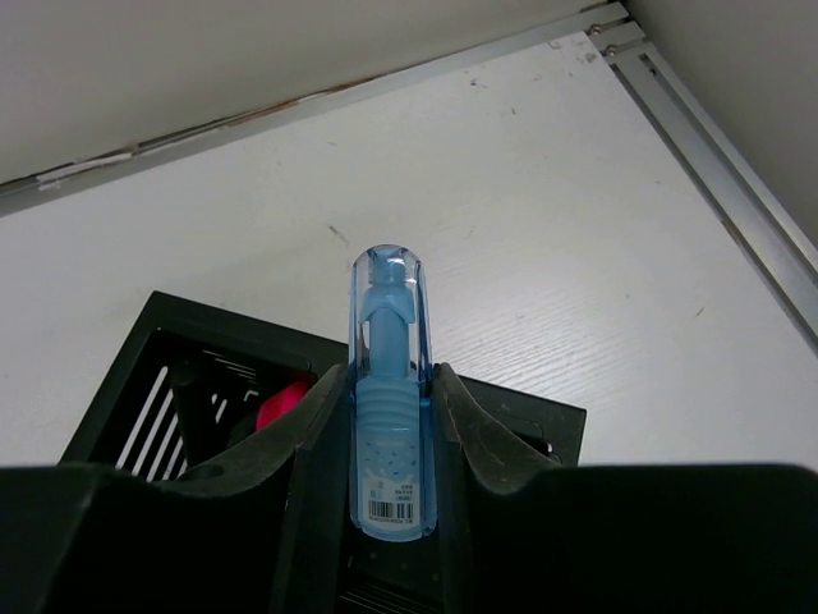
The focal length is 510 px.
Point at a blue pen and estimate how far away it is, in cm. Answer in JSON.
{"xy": [385, 301], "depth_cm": 13.9}
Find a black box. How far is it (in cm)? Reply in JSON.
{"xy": [142, 352], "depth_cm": 20.7}
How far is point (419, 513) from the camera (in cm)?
13.1
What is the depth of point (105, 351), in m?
0.351
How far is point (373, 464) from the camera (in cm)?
13.1
